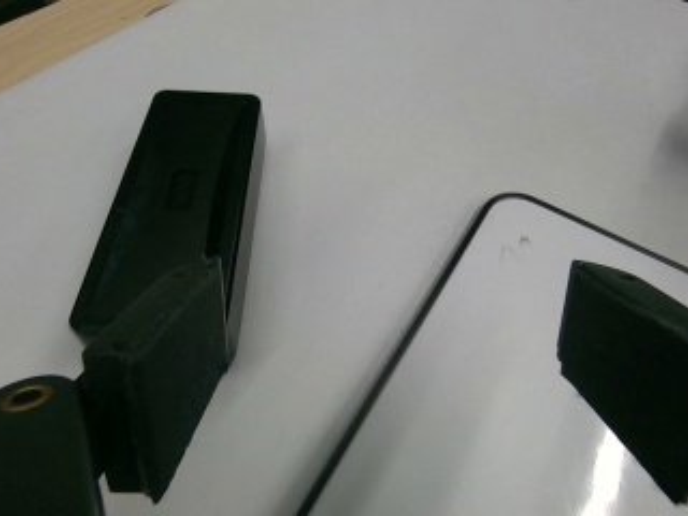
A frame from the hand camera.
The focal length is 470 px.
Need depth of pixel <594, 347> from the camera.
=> Looking through the camera, pixel <594, 347> is about 8.6cm away.
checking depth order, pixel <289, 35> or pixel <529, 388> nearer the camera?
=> Measured from the camera, the closer of pixel <289, 35> and pixel <529, 388> is pixel <529, 388>.
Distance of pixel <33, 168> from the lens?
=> The range from the camera to pixel <33, 168> is 22.5cm.
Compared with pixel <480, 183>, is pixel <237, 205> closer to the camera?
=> Yes.
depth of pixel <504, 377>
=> Measured from the camera, pixel <504, 377> is 17.2cm away.
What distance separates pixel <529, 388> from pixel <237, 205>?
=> The straight-line distance between pixel <529, 388> and pixel <237, 205> is 12.9cm.
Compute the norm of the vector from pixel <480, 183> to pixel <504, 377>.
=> In the real scene, pixel <480, 183> and pixel <504, 377> are separated by 10.5cm, point to point.
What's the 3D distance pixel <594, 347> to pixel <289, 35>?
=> Measured in 3D, the distance from pixel <594, 347> to pixel <289, 35> is 28.5cm.
